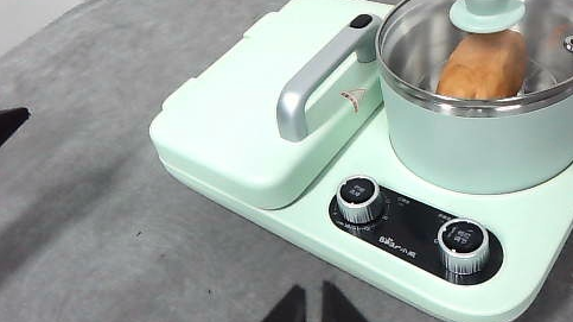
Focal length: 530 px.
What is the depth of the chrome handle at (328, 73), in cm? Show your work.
True span ≈ 12.8 cm
Edges: (279, 128), (378, 18)
Span in pixels = √((378 - 279)² + (128 - 18)²) = 148 px
Distance from the camera = focal length × true span / span in pixels = 530 × 12.8 / 148 = 45.8 cm
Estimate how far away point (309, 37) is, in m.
0.525
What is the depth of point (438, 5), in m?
0.414
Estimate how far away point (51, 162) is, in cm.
62.3
